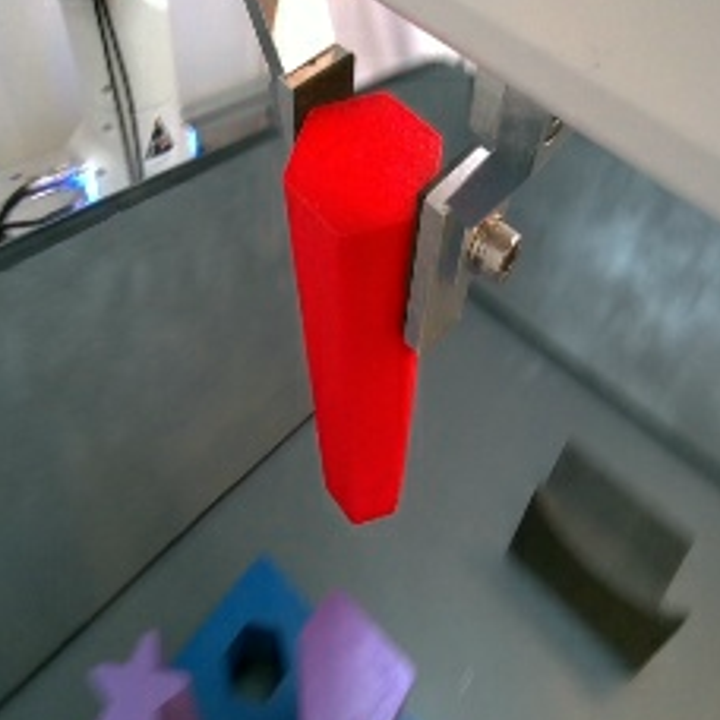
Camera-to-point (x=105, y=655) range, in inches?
14.4
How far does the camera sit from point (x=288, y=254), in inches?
19.8
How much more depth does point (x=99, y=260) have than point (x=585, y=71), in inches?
12.7
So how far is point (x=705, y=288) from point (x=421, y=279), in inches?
22.5
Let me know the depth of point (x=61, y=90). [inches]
31.5
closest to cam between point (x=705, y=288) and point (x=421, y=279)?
point (x=421, y=279)
